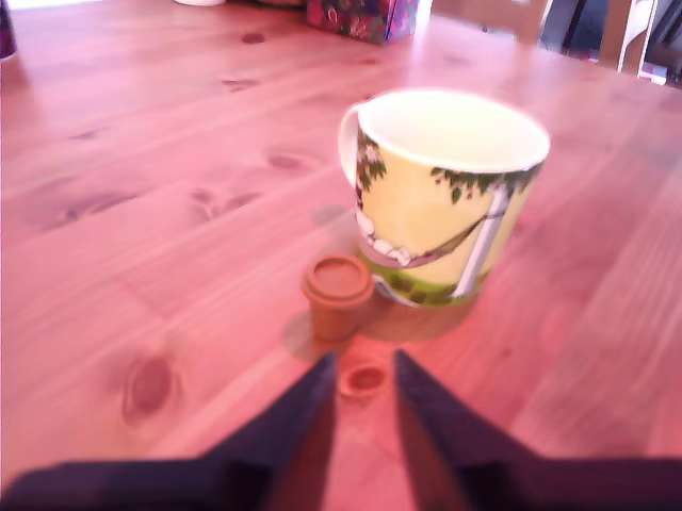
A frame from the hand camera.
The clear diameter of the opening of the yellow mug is 7.8 centimetres.
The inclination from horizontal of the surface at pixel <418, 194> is 87 degrees.
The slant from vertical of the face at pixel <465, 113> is 22 degrees.
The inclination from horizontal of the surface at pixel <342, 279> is 3 degrees.
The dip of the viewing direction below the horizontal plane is 39 degrees.
